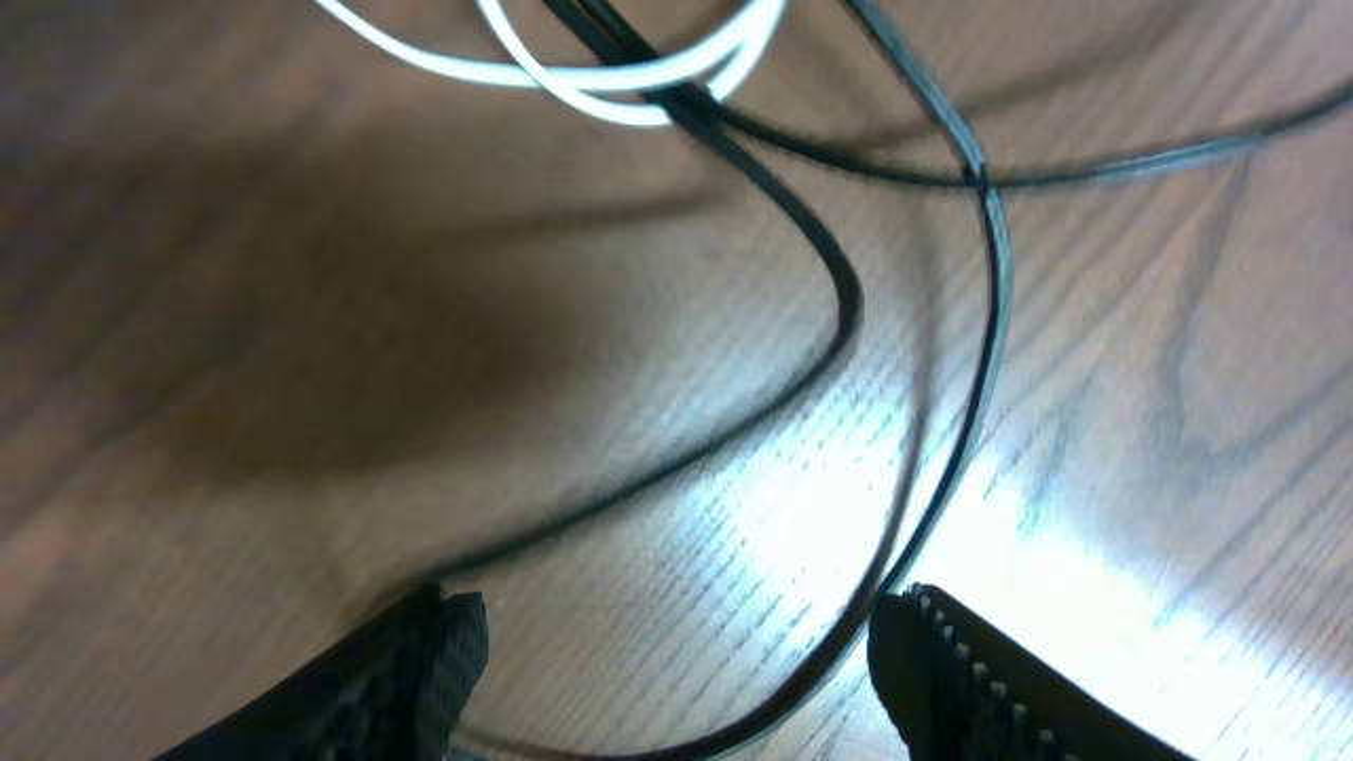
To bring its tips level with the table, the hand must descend 78 mm.
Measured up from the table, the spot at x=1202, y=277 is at 0 mm.
